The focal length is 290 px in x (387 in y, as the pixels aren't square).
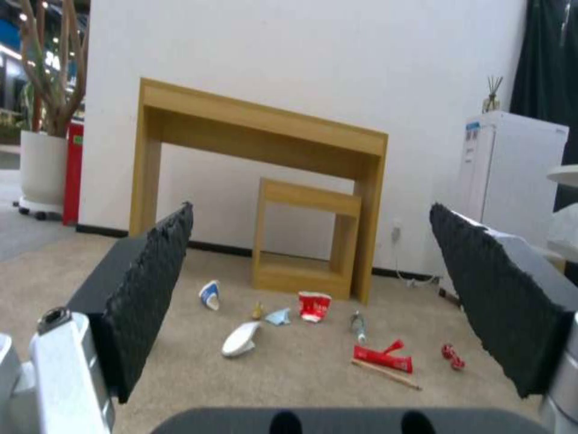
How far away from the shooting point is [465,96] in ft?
7.71

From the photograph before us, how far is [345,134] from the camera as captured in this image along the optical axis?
160.7 centimetres

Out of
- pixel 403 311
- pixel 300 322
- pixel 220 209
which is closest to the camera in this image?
pixel 300 322

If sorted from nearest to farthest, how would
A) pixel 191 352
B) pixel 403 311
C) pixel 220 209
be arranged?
pixel 191 352 → pixel 403 311 → pixel 220 209

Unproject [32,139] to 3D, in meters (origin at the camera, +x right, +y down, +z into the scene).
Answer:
(-1.803, -0.406, 2.024)

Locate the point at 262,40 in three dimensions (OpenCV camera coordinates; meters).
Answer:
(-0.189, -0.949, 2.072)

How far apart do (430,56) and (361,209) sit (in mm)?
1225

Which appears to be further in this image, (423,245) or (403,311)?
(423,245)

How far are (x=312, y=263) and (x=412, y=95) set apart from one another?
1.30m

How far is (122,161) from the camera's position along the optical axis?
200.5cm

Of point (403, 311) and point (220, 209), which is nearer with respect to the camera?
point (403, 311)

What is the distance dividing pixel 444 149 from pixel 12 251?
289.7 cm

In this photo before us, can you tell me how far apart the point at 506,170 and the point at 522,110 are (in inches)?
38.01

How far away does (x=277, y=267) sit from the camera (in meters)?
1.72

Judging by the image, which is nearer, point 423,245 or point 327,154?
point 327,154

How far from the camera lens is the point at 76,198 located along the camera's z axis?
2.08 metres

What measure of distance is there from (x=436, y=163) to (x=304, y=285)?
1.46 m

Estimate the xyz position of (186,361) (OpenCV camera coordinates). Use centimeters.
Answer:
(-33.4, 35.6, 94.2)

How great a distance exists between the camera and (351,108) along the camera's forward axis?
2208 mm

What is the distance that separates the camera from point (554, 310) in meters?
0.07

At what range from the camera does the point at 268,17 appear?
81.25 inches

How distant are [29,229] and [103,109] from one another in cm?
75.3

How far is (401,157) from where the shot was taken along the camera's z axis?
230.1cm
